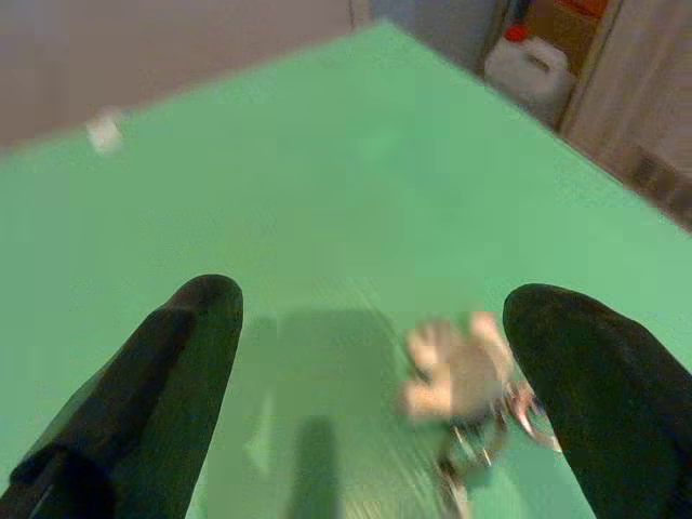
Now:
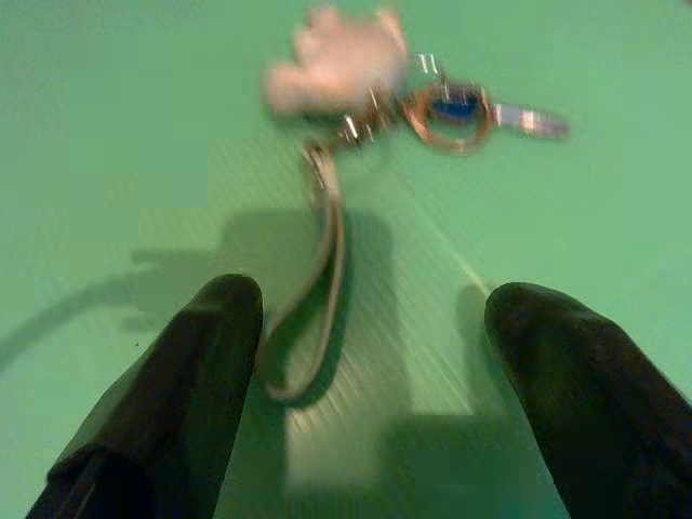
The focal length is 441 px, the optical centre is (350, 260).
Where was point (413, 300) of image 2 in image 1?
out of view
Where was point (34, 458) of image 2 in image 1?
out of view
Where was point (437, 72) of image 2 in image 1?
hidden
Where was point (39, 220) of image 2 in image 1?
[235, 496]
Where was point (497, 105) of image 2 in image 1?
hidden
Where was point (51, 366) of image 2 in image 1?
out of view
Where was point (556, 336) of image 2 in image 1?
on the gripper
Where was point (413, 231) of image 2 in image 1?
out of view
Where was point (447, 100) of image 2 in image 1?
hidden
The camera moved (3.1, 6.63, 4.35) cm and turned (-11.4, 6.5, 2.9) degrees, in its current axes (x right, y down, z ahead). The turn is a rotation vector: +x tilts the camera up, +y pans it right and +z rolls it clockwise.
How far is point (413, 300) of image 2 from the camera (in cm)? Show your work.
Same point in image 1: out of view, so can't triangulate
Depth by eye ≈ 11.3 cm
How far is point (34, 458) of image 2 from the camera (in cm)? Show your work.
Same point in image 1: out of view, so can't triangulate
Depth by eye ≈ 9.7 cm
